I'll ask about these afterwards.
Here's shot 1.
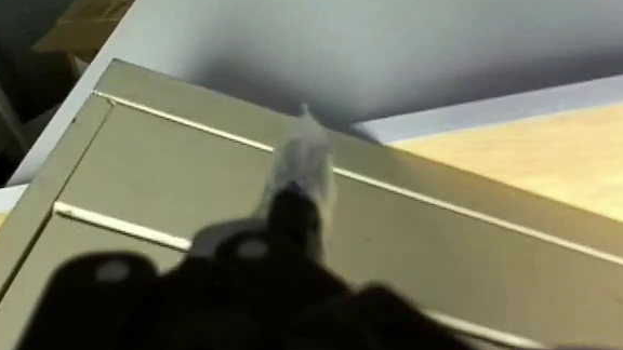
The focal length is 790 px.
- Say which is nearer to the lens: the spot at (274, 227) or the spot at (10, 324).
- The spot at (274, 227)
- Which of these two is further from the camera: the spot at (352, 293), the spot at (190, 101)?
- The spot at (190, 101)
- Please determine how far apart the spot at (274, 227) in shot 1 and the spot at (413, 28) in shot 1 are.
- 52.4 centimeters
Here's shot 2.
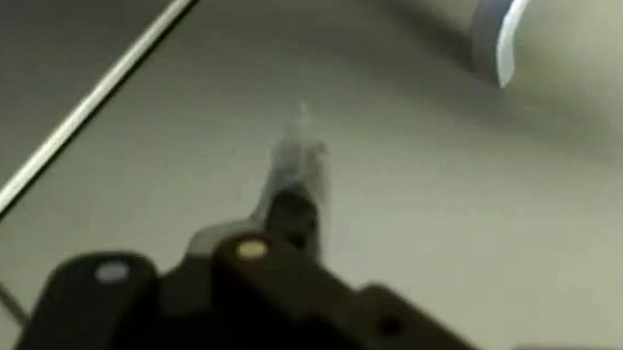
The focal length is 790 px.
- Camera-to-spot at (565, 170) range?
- 18.7 centimeters
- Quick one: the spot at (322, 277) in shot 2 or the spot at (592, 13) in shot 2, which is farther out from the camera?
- The spot at (592, 13) in shot 2
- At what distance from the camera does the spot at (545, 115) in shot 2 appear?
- 19.3 centimeters
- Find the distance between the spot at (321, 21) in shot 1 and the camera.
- 68.3 centimeters
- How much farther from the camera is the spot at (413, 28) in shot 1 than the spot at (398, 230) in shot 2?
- 43.4 centimeters
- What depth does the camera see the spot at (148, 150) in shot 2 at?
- 22.0 centimeters
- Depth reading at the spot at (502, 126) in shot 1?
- 46.9 centimeters
